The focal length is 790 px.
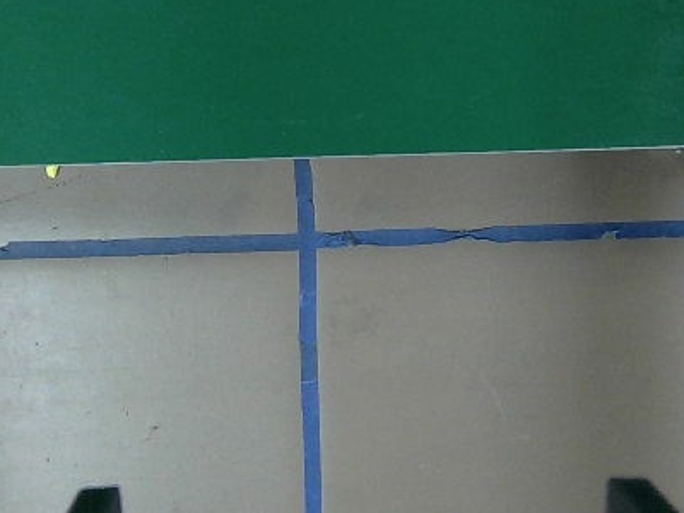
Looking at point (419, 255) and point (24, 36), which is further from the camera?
point (419, 255)

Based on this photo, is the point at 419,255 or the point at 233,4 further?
the point at 419,255

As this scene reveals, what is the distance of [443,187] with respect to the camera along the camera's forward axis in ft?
1.540

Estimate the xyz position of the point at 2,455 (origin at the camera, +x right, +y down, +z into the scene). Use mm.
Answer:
(-207, 121, 479)

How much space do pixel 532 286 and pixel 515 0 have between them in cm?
17.4

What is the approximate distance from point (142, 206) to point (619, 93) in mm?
269

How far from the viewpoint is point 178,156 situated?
0.387 meters

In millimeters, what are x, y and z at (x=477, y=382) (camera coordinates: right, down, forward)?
(82, 76, 488)

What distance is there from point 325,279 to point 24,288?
0.180 meters

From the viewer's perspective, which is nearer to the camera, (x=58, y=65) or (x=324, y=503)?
(x=58, y=65)

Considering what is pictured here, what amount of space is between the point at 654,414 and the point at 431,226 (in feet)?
0.589

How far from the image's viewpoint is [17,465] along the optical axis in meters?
0.481

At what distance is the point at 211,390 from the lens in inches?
18.91

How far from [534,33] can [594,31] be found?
0.030 meters

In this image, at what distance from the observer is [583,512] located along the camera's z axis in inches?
19.85

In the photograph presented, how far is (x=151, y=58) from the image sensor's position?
0.380 metres

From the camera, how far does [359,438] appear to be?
1.606 ft

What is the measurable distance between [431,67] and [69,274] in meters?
0.243

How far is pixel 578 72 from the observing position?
0.395m

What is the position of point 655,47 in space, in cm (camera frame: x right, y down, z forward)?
(15.6, -10.4, 39.6)

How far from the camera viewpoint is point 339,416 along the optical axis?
487 millimetres
